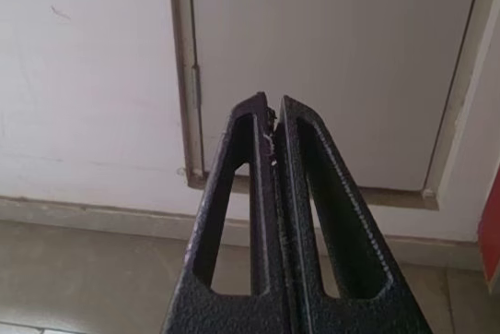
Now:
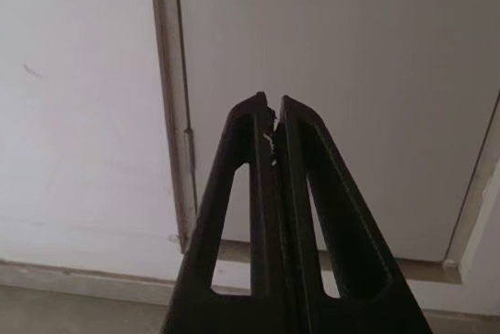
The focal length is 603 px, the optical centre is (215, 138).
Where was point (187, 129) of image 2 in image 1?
[194, 65]
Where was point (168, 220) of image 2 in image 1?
[177, 152]
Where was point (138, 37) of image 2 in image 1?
out of view
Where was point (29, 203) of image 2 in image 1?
[51, 140]
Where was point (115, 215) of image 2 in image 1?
[129, 150]
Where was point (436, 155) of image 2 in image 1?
[413, 87]
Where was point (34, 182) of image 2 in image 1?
[56, 119]
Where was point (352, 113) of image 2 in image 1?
[339, 49]
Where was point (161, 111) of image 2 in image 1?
[171, 48]
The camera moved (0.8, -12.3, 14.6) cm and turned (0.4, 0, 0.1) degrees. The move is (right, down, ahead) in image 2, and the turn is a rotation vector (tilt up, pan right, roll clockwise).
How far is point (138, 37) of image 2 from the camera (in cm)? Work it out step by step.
In image 1: out of view, so can't triangulate
Estimated depth: about 95.1 cm
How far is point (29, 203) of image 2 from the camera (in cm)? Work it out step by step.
In image 1: (51, 140)
Lens distortion: small
With the camera's turn undone = (51, 140) rotated by (-0.4, 0, -0.1) degrees = (51, 144)
Disparity in y = 144 - 203 = -59 px
Pixels from centre = 144 - 138 = 6 px
Depth = (focal length * move down - pixels from centre * move ahead) / disparity = (603 * (-12.3) - 6 * 14.6) / (-59) = (-7416.9 - 87.6) / (-59) = -7504.5 / (-59) = 127.2 cm
